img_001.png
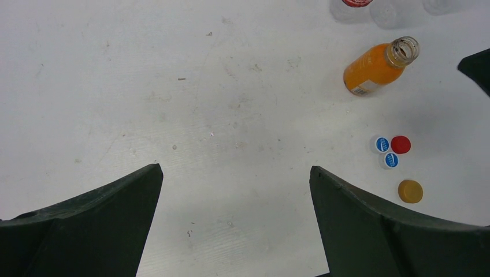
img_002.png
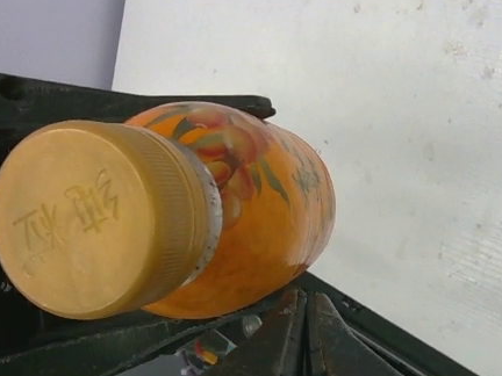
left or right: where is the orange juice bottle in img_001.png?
right

